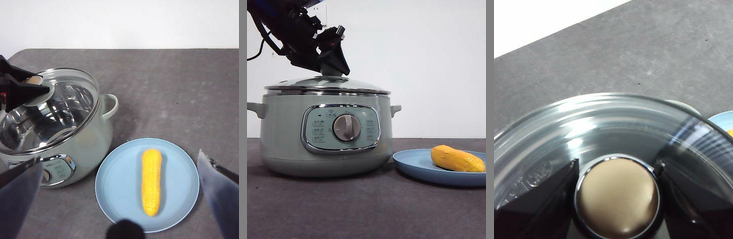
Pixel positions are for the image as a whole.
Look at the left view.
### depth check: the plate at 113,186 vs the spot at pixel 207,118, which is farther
I'd go with the spot at pixel 207,118.

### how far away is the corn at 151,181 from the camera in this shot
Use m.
About 0.410 m from the camera.

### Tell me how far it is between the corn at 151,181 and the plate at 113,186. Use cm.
They're about 8.7 cm apart.

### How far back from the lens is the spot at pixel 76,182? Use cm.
Depth: 48.0 cm.

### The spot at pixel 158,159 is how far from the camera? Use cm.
Roughly 44.4 cm.

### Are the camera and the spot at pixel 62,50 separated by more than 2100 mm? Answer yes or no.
No.

